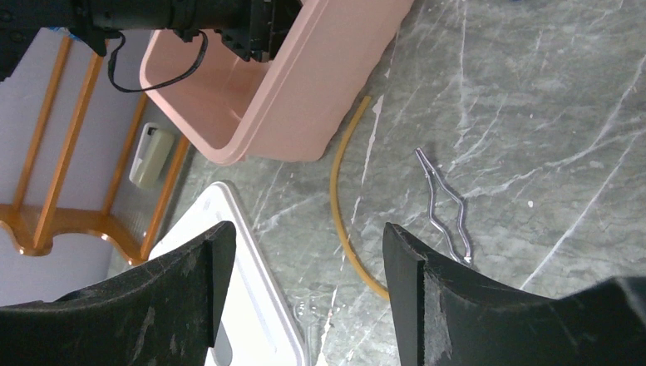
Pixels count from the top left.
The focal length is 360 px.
Prompt: Depth estimate for the spot at [76, 155], please. I need it in inches. A rough figure will do. Answer in JSON.
Response: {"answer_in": 24}

Prompt: Does the spot at [460, 326] appear closer to the camera than the spot at [518, 249] in this picture? Answer in JSON.
Response: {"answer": true}

Prompt: Pick the nearer of the spot at [130, 155] and the spot at [0, 217]. Answer in JSON.
Response: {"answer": "spot at [0, 217]"}

Prompt: Say the depth of the spot at [313, 61]. I need it in inches. A rough figure will do. Answer in JSON.
Response: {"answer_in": 12}

